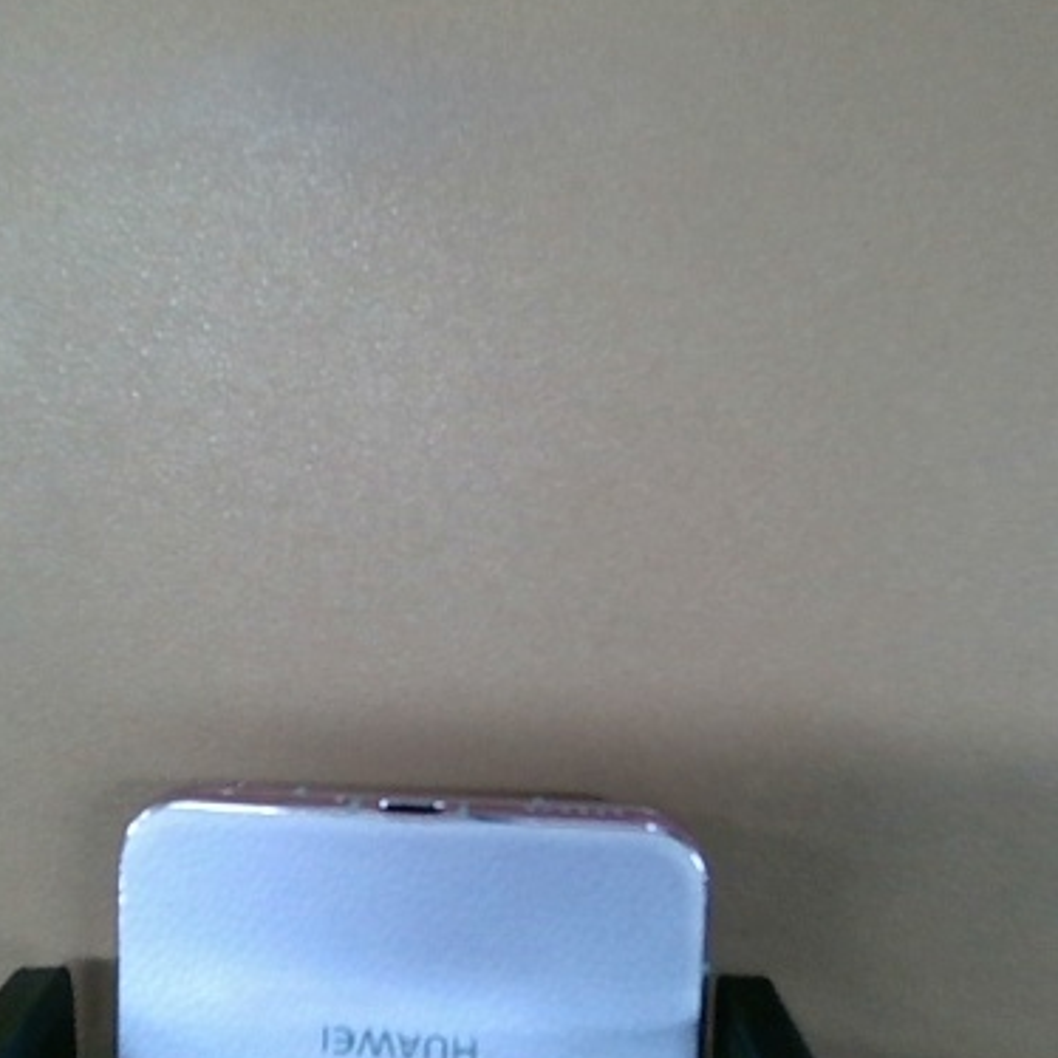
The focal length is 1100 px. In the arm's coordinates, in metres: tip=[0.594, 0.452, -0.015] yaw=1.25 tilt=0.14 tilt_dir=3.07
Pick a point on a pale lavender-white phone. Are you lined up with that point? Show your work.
Pale lavender-white phone: pixel (417, 1028)
Spot straight below the gripper: (404, 1002)
Gap right in the picture ~ 0.005 m
Gap up in the picture ~ 0.008 m (as if seen from straight overhead; perspective puts the point's pixel below the landing spot)
Picture right, in the arm's axes = (cos(yaw), sin(yaw)) = (cos(1.25), sin(1.25)) = (0.315, 0.949)
Picture up, in the arm's axes = (-sin(yaw), cos(yaw)) = (-0.949, 0.315)
Move = gap right * picture right + gap up * picture up = 0.005 * (0.315, 0.949) + 0.008 * (-0.949, 0.315) = (-0.006, 0.007) m
Goal = tip + move = (0.594, 0.452) + (-0.006, 0.007) = (0.588, 0.459) m
Length of the move = sqrt((-0.006)**2 + 0.007**2) = 0.009 m
Lined up (within 0.02 m)? 0.009 < 0.02, so yes
